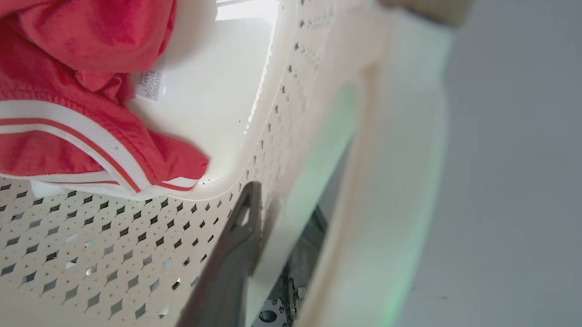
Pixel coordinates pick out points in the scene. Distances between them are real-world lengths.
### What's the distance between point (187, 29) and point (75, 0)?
Straight line: 6.5 cm.

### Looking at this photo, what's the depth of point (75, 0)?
Roughly 14.6 cm.

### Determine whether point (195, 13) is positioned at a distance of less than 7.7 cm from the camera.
no

